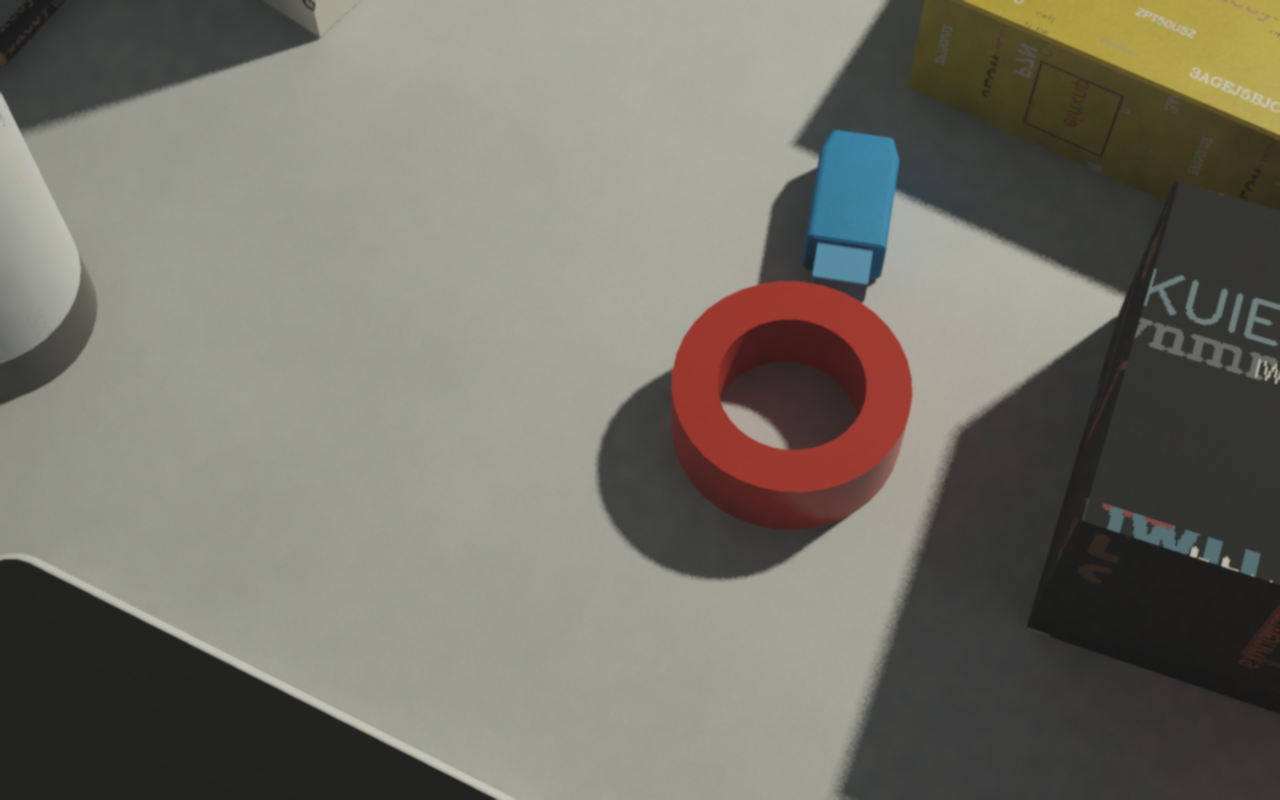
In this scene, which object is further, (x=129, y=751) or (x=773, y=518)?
(x=773, y=518)

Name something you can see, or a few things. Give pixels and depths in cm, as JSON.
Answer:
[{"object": "plug", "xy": [851, 211], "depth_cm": 42.5}]

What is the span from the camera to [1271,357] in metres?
0.361

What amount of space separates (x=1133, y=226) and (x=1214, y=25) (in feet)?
0.162

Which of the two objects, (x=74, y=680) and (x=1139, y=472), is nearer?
(x=1139, y=472)

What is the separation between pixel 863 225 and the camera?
0.423 m

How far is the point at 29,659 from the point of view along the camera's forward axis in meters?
0.381

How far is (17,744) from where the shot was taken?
1.222 feet

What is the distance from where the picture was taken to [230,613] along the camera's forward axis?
39.4 centimetres

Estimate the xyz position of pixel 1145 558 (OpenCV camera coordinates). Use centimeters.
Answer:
(9.4, 2.9, 34.6)

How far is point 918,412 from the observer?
0.417m

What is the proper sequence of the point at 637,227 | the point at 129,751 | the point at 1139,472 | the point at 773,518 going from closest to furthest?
the point at 1139,472
the point at 129,751
the point at 773,518
the point at 637,227

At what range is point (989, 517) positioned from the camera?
15.92 inches

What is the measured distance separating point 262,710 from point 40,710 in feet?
0.147

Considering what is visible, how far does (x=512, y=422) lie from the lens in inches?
16.38

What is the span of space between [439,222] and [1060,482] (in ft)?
0.511

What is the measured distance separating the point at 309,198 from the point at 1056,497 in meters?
0.187

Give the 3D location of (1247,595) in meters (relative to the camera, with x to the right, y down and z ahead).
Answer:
(0.112, 0.036, 0.344)
